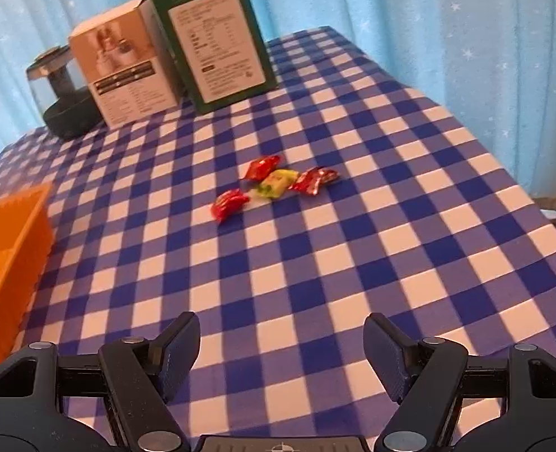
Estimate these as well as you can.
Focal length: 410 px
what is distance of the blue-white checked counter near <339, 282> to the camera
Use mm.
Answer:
317 millimetres
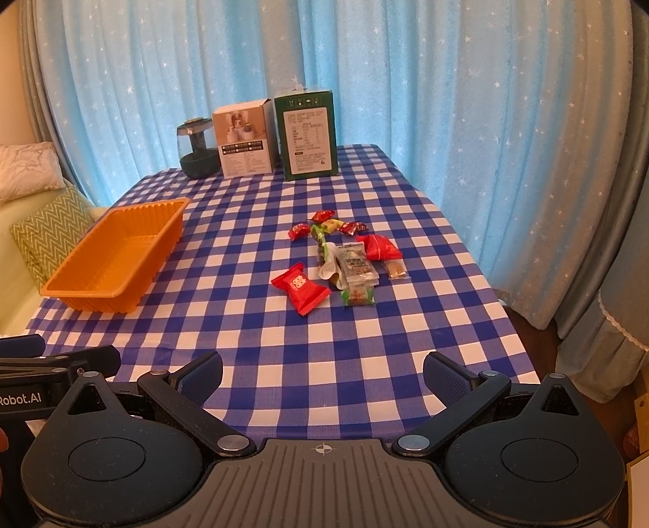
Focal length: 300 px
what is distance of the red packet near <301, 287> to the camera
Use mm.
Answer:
380 millimetres
